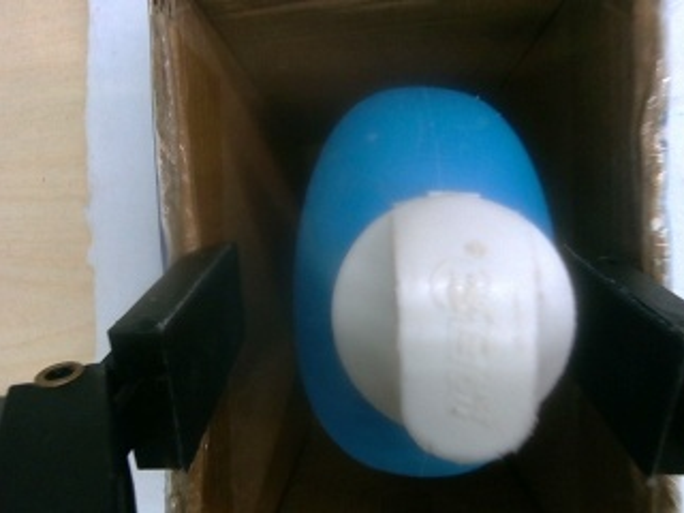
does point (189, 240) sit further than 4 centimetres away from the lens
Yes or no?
yes
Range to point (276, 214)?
16.6 centimetres
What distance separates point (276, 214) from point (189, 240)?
8.1 centimetres
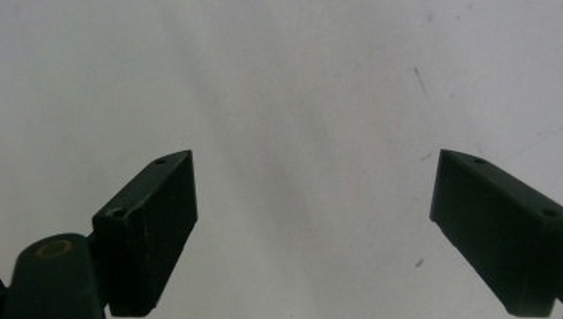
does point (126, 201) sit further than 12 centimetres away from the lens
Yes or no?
no
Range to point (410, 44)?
16.7 centimetres
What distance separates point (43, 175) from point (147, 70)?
7.6 centimetres
